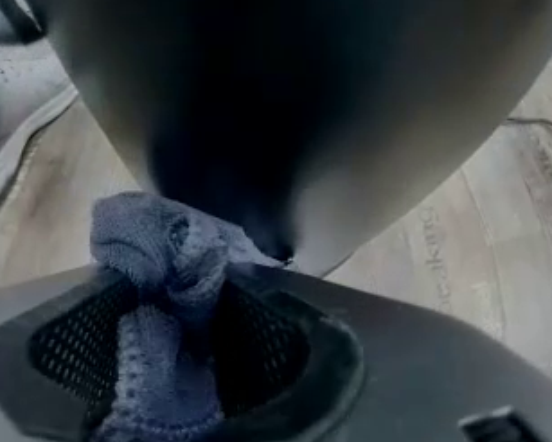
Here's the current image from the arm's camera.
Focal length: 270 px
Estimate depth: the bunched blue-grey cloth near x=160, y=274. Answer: Close to 99 mm.
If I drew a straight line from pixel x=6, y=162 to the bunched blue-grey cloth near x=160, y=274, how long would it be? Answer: It's about 291 mm.
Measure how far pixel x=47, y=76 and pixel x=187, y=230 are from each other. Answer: 340 mm or so.
